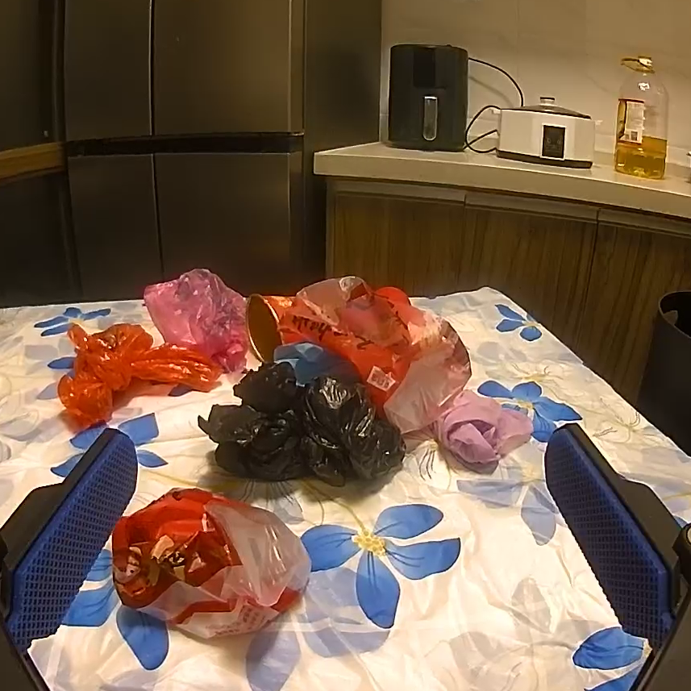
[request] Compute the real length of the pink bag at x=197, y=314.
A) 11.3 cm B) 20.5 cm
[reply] A
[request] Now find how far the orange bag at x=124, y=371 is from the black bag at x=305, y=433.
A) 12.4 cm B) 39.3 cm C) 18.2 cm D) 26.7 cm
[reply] C
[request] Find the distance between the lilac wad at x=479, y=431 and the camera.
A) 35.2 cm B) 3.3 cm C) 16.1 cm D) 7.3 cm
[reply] A
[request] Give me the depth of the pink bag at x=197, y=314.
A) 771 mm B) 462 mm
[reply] B
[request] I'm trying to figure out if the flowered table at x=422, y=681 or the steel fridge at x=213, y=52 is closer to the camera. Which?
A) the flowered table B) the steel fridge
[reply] A
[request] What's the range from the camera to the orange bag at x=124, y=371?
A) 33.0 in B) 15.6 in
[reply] B
